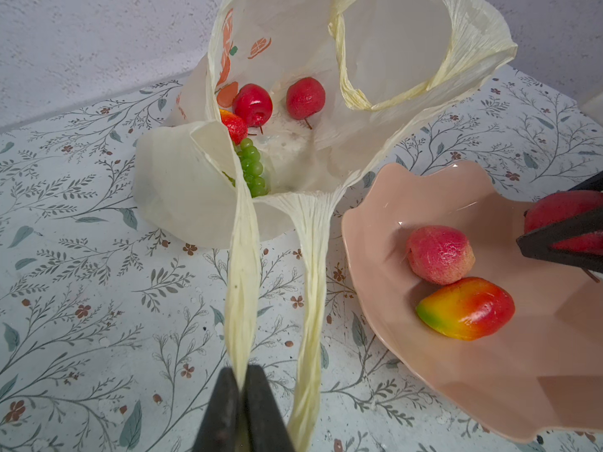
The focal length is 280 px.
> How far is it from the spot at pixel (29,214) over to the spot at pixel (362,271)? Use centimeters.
~40.2 centimeters.
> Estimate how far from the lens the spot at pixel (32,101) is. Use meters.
~0.375 meters.
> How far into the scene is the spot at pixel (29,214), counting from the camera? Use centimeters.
~29.1 centimeters.
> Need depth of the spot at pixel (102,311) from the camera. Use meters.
~0.258 meters.
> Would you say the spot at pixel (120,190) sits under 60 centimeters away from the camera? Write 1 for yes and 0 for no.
1
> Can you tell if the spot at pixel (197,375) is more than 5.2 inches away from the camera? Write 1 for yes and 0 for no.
1
